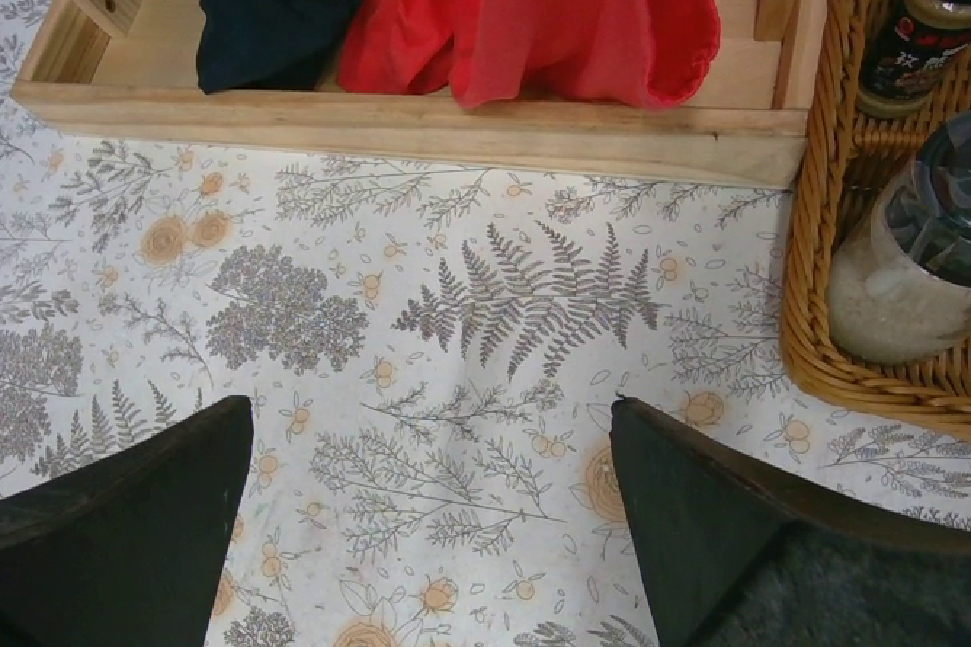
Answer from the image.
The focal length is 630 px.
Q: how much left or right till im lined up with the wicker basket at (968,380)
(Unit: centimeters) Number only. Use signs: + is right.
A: +25.1
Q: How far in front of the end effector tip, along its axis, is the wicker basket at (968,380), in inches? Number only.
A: 3.5
